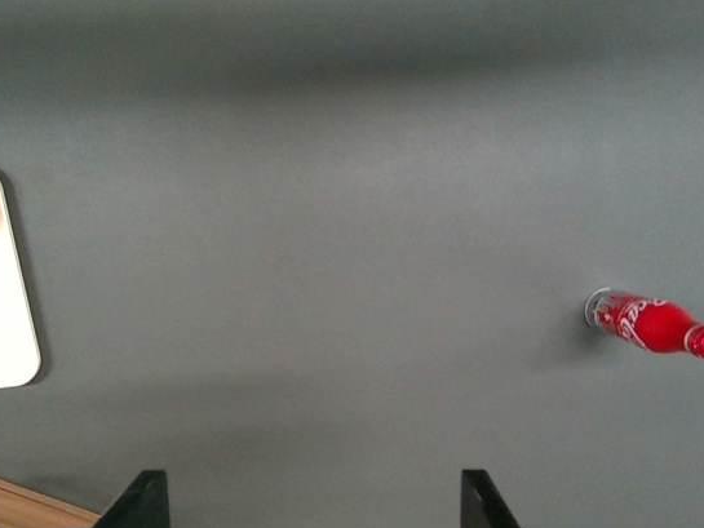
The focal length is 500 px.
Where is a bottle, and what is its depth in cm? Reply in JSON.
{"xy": [658, 325], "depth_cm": 46.6}
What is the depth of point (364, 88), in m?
0.554
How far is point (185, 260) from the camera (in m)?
0.582
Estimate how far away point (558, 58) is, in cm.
55.0
